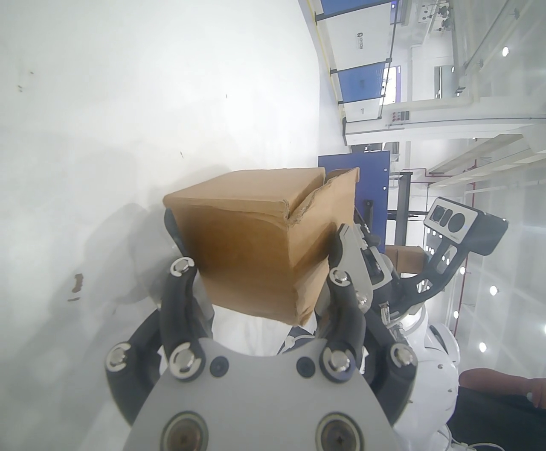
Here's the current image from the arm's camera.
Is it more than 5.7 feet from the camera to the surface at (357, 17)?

Yes.

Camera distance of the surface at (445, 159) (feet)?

About 18.7 feet.

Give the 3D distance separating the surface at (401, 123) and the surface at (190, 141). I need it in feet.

About 19.7 feet.

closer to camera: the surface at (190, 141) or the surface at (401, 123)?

The surface at (190, 141).

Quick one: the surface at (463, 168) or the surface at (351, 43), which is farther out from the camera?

The surface at (463, 168).

